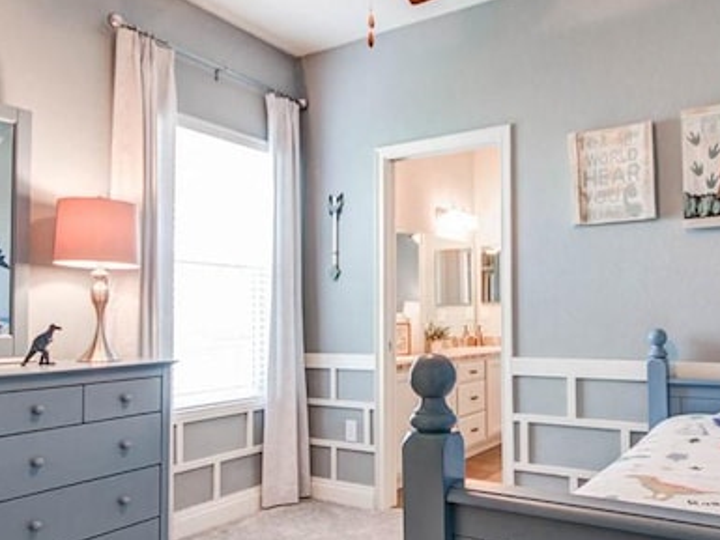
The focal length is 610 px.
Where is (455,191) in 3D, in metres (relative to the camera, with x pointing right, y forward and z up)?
(0.91, 5.72, 0.73)

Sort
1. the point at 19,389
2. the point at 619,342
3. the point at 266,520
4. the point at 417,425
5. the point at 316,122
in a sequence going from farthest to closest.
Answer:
the point at 316,122 > the point at 266,520 > the point at 619,342 > the point at 19,389 > the point at 417,425

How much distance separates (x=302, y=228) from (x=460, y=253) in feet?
6.89

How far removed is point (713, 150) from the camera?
2.52 metres

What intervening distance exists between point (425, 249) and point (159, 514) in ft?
10.6

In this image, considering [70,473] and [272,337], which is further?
[272,337]

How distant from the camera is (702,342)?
98.7 inches

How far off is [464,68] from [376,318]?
1.49 m

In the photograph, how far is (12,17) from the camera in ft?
9.18

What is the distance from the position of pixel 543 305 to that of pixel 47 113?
2396mm

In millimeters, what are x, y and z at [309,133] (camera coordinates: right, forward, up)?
(-298, 4026, 858)

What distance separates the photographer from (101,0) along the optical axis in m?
3.10

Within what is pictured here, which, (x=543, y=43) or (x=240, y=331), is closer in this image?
(x=543, y=43)

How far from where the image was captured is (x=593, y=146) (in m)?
2.86

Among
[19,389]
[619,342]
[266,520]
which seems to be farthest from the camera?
[266,520]

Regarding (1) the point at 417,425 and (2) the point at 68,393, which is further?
(2) the point at 68,393

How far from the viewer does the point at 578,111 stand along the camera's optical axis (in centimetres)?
295

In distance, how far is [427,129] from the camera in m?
3.50

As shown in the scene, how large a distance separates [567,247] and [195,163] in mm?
2025

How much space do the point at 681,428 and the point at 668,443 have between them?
0.26 meters

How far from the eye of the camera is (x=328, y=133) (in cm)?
394

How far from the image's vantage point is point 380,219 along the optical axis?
367 centimetres

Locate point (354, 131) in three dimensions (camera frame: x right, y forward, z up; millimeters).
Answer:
(-15, 3816, 833)
